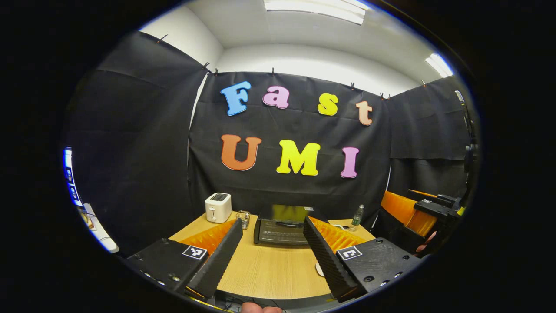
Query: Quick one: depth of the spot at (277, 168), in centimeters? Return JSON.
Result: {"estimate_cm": 104.6}
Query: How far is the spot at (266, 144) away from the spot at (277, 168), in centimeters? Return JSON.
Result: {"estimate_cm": 22.2}
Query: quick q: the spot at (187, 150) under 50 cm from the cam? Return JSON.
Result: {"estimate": false}
